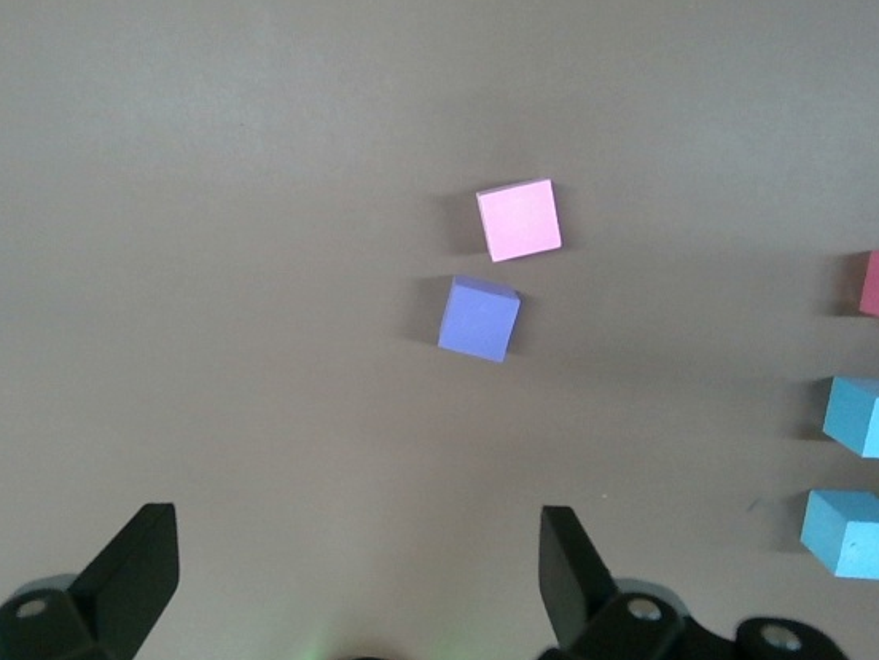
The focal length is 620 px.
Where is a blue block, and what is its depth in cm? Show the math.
Position in the image: (481, 308)
Opposite edges: (470, 355), (488, 282)
Apparent size = √((488 − 470)² + (355 − 282)²) = 75 px
True size ≈ 6.9 cm
Distance = focal length × true size ÷ apparent size = 620 × 6.9 ÷ 75 = 57.0 cm
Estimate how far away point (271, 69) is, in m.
0.58
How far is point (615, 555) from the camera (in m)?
0.67
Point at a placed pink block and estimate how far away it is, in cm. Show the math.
Position in the image: (516, 212)
Opposite edges: (483, 227), (555, 212)
Apparent size = √((555 − 483)² + (227 − 212)²) = 74 px
True size ≈ 6.3 cm
Distance = focal length × true size ÷ apparent size = 620 × 6.3 ÷ 74 = 52.8 cm
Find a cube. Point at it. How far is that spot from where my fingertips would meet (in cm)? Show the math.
Where the fingertips would meet: at (357, 542), depth ≈ 16.4 cm
Cube: at (849, 528), depth ≈ 58.6 cm
Ahead = object depth − fingertip depth = 58.6 − 16.4 = 42.2 cm
Right of the fingertips ≈ 44.4 cm
Down from the fingertips ≈ 14.8 cm
Distance = √(ahead² + right² + down²) = √(42.2² + 44.4² + 14.8²) = 63.0 cm
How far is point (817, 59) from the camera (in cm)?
54.9
